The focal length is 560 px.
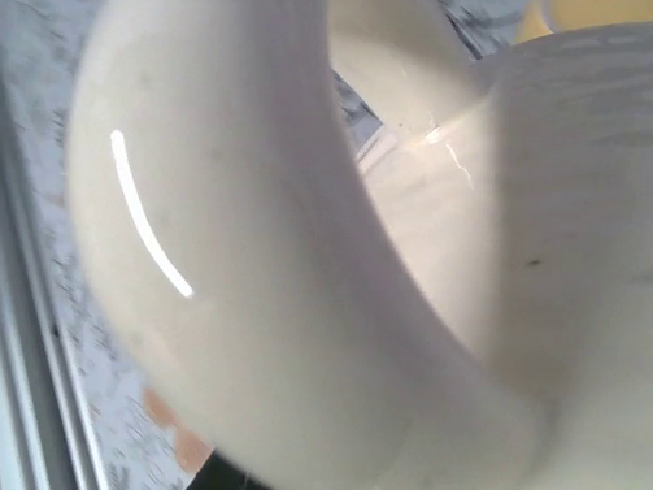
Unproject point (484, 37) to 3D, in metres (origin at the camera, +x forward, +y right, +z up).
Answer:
(0.376, 0.106, 0.140)

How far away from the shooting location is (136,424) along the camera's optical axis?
0.367 m

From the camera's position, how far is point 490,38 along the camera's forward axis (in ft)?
1.229

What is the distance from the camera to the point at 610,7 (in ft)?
0.726

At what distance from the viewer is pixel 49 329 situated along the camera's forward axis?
411mm

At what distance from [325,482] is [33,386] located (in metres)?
0.413

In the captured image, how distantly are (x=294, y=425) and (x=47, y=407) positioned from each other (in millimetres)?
405

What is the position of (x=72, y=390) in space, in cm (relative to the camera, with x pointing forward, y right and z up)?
(39.0, -18.1, -10.4)

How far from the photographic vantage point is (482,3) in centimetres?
38.5

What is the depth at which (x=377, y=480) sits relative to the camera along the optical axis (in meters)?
0.053

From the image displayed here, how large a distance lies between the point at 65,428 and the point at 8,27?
0.398 meters

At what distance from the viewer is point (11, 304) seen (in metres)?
0.425

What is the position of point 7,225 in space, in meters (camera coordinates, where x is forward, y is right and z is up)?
(0.453, -0.267, 0.016)

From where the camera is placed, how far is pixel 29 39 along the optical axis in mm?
519

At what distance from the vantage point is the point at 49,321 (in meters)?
0.413
